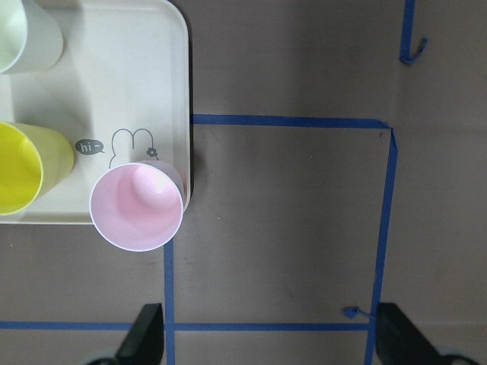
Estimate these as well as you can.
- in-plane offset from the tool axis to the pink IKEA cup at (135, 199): 5.1in left / 0.7in up
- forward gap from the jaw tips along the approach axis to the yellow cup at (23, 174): 7.4in
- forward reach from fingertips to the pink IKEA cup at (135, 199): 8.4in
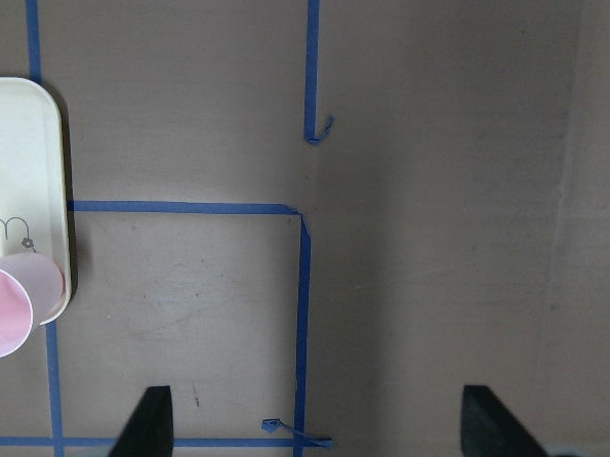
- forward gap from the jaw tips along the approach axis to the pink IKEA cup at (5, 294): 10.7in
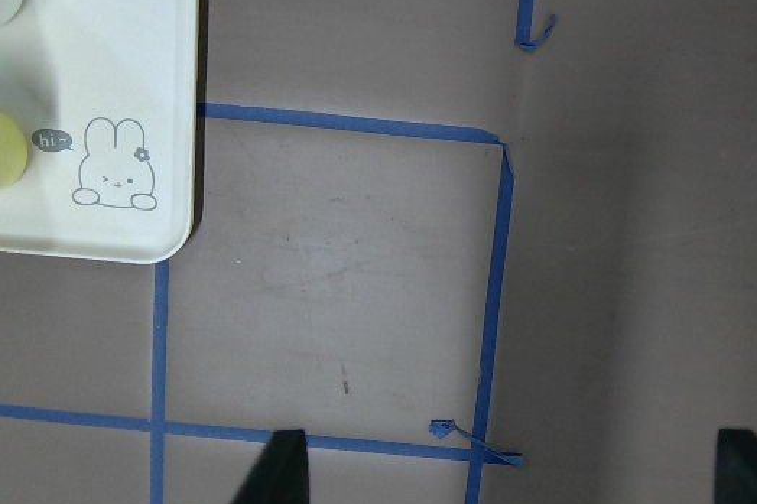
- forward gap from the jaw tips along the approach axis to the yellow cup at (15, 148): 11.6in
